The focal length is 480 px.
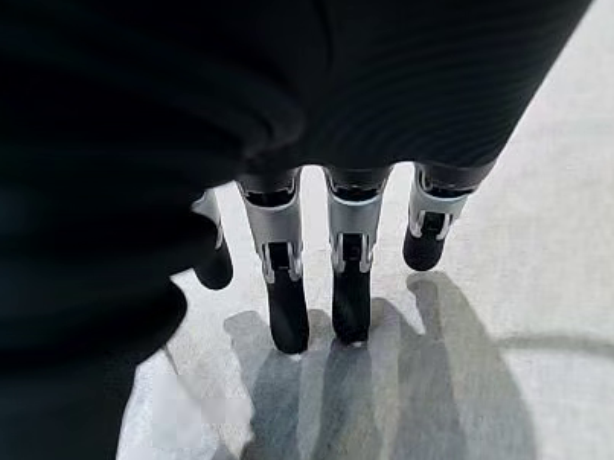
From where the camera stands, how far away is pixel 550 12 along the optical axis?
69 millimetres

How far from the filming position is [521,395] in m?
0.13

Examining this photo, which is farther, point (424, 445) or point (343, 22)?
point (424, 445)

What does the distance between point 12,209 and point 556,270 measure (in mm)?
173

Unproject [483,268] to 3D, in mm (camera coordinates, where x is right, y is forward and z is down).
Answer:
(69, 185, 15)

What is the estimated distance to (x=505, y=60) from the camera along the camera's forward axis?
0.08 metres

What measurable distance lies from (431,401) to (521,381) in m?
0.03

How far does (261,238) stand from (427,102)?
0.06 m

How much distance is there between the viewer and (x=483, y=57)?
75 millimetres

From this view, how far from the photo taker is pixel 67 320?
0.07 m

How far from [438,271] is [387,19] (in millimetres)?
134

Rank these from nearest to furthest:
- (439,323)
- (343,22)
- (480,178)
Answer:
(343,22) → (480,178) → (439,323)

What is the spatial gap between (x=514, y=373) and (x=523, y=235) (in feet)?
0.25

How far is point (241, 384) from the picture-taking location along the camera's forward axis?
0.497 ft

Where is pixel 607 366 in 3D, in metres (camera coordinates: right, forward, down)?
(0.086, 0.132, 0.039)

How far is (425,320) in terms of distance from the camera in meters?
0.17

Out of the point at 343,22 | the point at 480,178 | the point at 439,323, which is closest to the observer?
the point at 343,22

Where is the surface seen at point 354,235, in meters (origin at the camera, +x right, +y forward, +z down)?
(0.012, 0.125, 0.002)

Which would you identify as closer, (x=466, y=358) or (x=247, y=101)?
(x=247, y=101)

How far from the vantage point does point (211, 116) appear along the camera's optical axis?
0.07m

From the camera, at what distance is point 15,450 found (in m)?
0.07

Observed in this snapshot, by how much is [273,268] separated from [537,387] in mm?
82

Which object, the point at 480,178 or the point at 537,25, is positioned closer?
the point at 537,25
